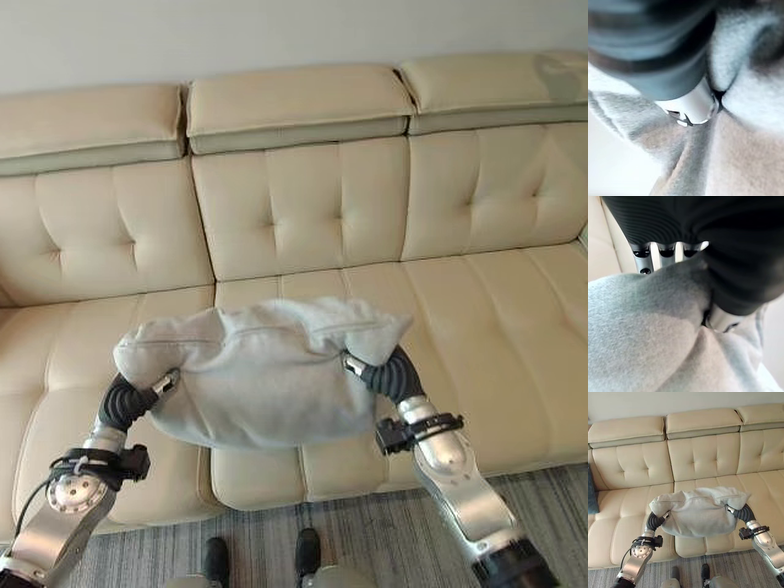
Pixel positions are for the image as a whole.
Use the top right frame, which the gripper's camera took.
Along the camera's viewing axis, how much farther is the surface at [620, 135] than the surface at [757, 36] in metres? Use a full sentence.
The difference in camera distance, the surface at [620, 135] minus the surface at [757, 36], is 0.04 m.
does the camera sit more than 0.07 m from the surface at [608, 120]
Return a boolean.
true
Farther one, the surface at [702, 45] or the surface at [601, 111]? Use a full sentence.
Of the surface at [702, 45] and the surface at [601, 111], the camera is farther from the surface at [601, 111].
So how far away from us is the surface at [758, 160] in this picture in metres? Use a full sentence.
Looking through the camera, the surface at [758, 160] is about 0.10 m away.
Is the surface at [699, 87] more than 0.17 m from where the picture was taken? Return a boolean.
false
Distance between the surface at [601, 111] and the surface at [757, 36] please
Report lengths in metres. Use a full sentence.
The 3D distance between the surface at [601, 111] and the surface at [757, 36] comes to 0.08 m.
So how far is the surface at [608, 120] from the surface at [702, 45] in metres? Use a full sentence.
The distance separating the surface at [608, 120] and the surface at [702, 45] is roughly 0.07 m.
